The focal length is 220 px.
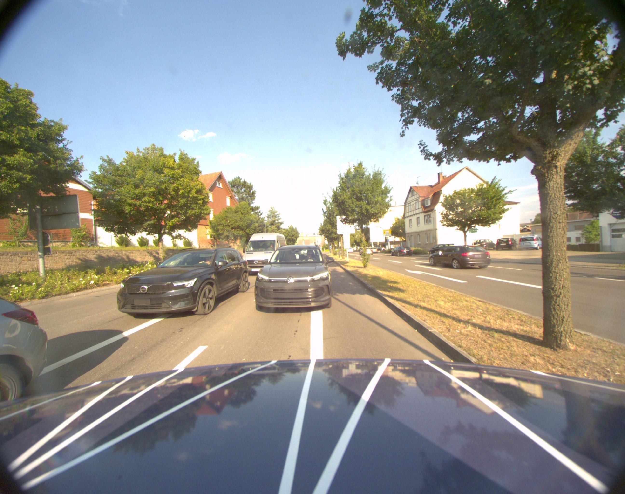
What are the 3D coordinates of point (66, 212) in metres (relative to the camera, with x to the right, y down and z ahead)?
(-10.43, -1.57, 9.28)

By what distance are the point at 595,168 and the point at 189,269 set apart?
62.8 ft

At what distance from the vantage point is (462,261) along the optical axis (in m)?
12.4

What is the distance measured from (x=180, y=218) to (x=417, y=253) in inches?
1164

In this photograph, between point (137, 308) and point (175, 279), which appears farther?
point (175, 279)

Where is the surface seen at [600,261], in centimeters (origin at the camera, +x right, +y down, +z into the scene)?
(1800, 77, 1378)

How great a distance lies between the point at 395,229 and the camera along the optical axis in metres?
51.1

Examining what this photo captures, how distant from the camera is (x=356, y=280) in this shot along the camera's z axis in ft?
32.4

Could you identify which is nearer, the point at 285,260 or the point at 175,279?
the point at 175,279

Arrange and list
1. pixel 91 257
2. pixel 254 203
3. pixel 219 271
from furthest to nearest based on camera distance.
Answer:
pixel 254 203 → pixel 91 257 → pixel 219 271

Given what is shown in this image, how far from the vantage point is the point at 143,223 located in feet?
46.2

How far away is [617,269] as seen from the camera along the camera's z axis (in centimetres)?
1087

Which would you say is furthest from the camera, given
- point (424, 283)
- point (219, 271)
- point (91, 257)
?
point (91, 257)

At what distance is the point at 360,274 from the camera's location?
11.8 meters

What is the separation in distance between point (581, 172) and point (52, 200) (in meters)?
24.7

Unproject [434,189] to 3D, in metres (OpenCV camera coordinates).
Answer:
(20.17, -10.03, 36.61)

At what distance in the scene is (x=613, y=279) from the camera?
8.75 meters

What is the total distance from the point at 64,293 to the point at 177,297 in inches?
276

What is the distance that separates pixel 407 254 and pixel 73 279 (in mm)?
29548

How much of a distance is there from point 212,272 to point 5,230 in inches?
871

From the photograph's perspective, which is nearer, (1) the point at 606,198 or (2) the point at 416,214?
(1) the point at 606,198

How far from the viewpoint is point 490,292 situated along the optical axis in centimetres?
704

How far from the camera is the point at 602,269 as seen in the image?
11.1 m
